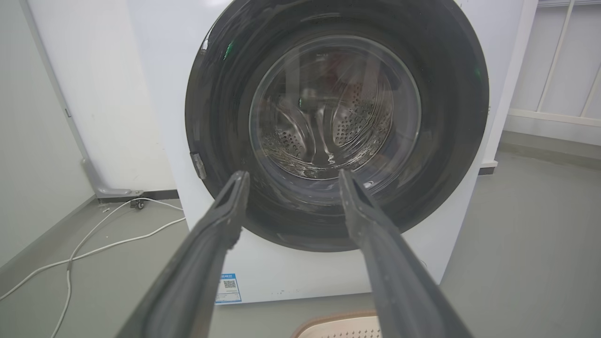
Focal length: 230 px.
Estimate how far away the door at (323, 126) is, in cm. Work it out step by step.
Real size ~ 49.0 cm
Edge pixels: (185, 126), (484, 126)
Size in the image = 484 - 185 = 299 px
Depth = focal length * real size / size in the image = 230 * 49.0 / 299 = 37.7 cm
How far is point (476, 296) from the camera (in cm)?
60.2
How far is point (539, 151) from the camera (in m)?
1.32
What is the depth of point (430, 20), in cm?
31.3
